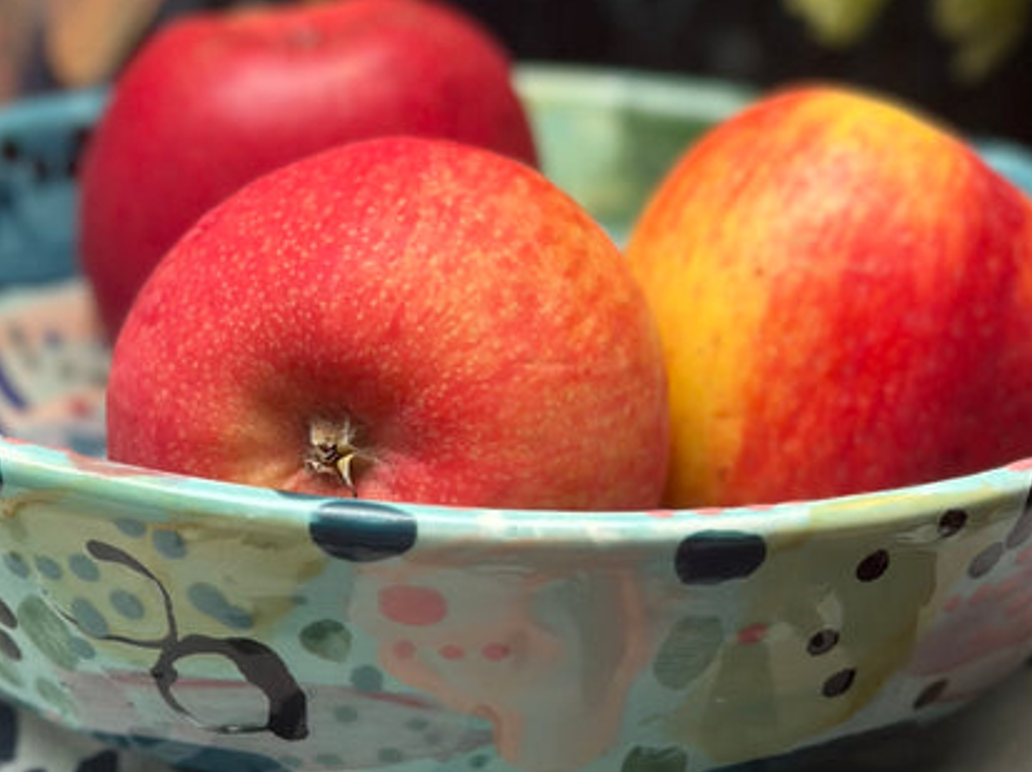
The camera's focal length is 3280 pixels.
- lens-to-red apple at x=398, y=341 distance: 46 cm.
- measured distance the spot at x=338, y=291 to the red apple at x=398, y=341: 1 cm.
- the spot at x=338, y=291 depth (from camera): 46 cm.
